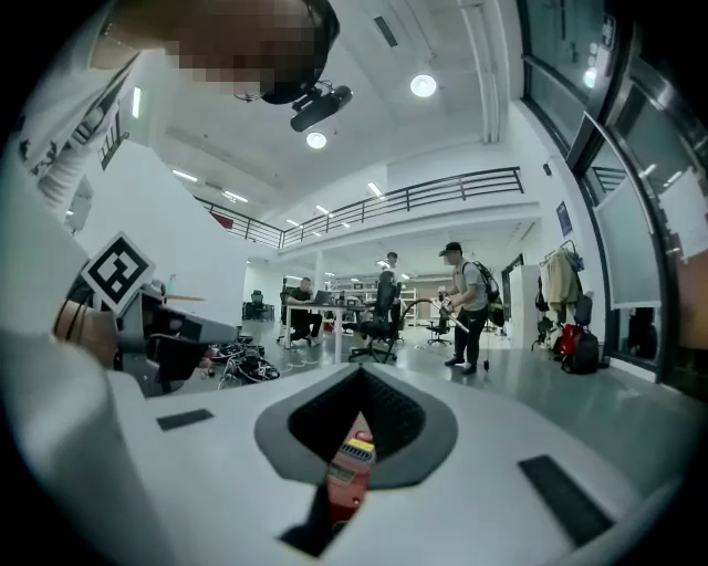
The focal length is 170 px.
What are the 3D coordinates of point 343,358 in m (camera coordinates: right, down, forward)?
(-0.236, 1.107, 2.228)

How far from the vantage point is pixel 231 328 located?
16.8 cm

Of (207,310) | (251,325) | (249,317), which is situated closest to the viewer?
(207,310)

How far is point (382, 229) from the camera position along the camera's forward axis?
3940 mm

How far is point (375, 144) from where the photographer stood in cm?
444.4

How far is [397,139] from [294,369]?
240.00 inches

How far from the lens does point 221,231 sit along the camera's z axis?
3.319 m

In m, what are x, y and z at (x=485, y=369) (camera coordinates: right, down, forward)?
(1.536, 1.097, 1.622)

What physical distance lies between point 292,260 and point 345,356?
4.952 metres

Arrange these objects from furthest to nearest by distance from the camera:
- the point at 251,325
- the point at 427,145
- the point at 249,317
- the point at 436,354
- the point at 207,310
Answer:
the point at 249,317 > the point at 251,325 > the point at 427,145 > the point at 207,310 > the point at 436,354

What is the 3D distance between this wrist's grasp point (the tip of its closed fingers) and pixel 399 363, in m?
2.310

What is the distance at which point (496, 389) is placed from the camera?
1.110 metres

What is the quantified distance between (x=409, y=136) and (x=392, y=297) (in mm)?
4889

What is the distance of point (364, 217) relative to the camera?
4.672 metres

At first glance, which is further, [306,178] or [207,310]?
[306,178]

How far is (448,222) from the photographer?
3117mm

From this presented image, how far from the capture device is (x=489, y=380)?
1.316 m

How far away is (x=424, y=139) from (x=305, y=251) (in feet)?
16.535

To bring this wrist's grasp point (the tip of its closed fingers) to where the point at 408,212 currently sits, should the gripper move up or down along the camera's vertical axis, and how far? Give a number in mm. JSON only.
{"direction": "up", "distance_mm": 1594}

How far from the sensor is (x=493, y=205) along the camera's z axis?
2.545m

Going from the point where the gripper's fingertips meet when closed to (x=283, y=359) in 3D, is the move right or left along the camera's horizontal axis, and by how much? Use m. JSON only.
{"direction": "left", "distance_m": 1.024}

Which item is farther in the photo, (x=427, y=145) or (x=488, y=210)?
(x=427, y=145)

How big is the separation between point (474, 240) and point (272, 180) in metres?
8.043

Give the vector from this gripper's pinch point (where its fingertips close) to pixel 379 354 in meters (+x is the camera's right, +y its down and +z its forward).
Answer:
(0.289, 0.992, 2.135)

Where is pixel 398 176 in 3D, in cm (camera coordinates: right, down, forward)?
(109.4, -296.5, 421.0)

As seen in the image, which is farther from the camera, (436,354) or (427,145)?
(427,145)

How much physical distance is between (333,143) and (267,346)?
20.117ft
